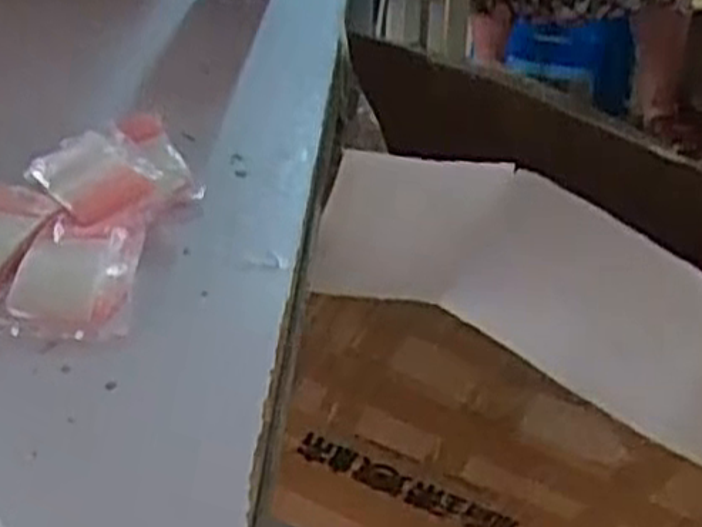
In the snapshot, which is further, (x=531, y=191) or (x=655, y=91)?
(x=655, y=91)

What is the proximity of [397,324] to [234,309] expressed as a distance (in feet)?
1.294

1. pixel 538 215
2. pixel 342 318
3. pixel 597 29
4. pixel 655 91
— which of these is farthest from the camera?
pixel 655 91

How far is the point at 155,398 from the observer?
0.597 m

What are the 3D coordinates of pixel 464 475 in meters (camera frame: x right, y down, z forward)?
(0.125, 0.232, 1.142)

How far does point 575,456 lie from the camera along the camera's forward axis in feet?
3.600

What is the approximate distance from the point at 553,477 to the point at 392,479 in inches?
6.92

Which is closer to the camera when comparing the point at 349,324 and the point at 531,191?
the point at 531,191

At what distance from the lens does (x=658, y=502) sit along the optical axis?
44.68 inches

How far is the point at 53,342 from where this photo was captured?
598 mm

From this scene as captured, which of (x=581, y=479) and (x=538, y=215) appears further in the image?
(x=581, y=479)

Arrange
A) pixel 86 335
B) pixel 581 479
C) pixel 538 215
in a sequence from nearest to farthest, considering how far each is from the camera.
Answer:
pixel 86 335, pixel 538 215, pixel 581 479

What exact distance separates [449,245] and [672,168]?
0.516 m

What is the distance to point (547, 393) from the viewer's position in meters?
1.038

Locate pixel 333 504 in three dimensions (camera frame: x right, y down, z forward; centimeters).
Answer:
(-2.0, 27.8, 119.6)

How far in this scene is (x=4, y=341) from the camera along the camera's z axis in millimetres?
600

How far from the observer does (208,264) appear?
658 mm

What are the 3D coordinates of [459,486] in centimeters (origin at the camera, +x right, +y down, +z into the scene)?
(12.0, 24.7, 115.2)

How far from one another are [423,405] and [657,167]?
18.40 inches

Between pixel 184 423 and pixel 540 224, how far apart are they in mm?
420

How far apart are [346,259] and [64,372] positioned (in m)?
0.360

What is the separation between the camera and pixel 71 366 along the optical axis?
59.1 cm

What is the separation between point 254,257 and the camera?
2.186 feet
